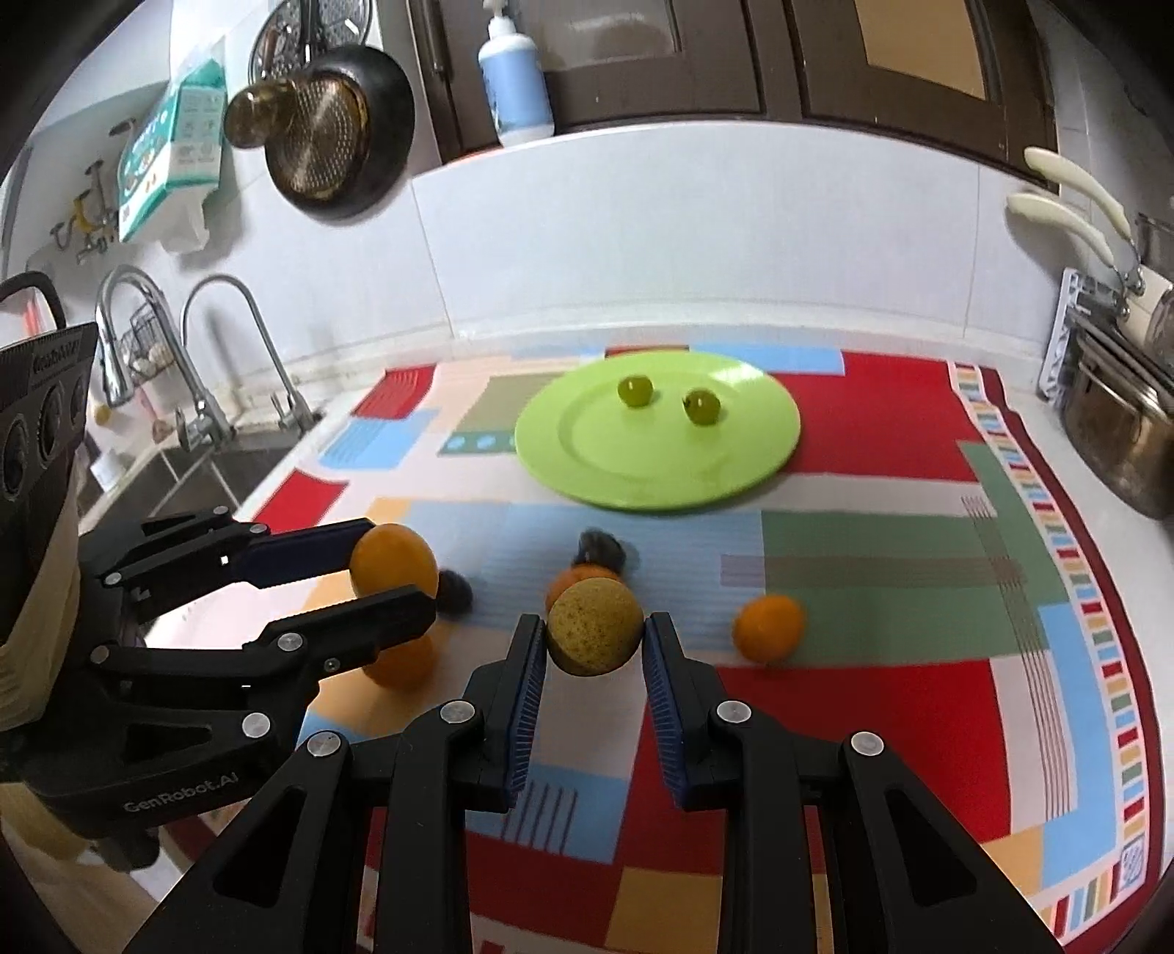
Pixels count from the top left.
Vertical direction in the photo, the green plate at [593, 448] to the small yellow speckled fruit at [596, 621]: down.
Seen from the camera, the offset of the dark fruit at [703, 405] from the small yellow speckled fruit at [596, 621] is 3.2 inches right, 4.0 inches up and 8.4 inches forward.
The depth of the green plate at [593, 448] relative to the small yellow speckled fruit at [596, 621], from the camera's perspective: farther.
